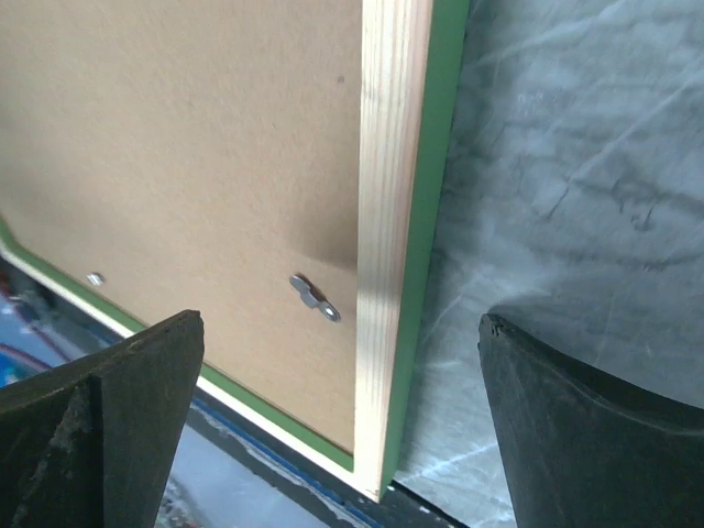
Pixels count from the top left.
Which direction, left or right, aligns the end effector with the brown backing board at pixel <175, 186>? Reply in plain English. -> For the brown backing board at pixel <175, 186>, it's left.
Q: lateral offset of the green strip at pixel <240, 393> from the end effector's fingertips. Reply in plain English. -> Around 6.1 centimeters left.
